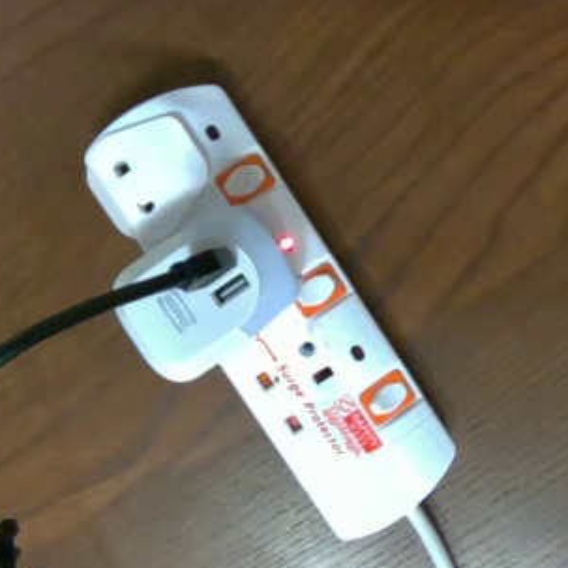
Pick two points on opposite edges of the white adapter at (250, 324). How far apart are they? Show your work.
Physical size: about 20.6 cm
Edge pixels: (116, 121), (384, 527)
Apparent size = sqrt((384 - 116)^2 + (527 - 121)^2) = 486 px
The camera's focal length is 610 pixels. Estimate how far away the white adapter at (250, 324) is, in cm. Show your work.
Depth = focal length * physical size / apparent size = 610 * 20.6 / 486 = 25.9 cm
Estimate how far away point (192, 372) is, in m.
0.235
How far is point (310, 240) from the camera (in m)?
0.255
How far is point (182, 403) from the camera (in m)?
0.295
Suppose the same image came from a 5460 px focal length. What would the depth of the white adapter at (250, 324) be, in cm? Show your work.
Depth = focal length * physical size / apparent size = 5460 * 20.6 / 486 = 231.4 cm
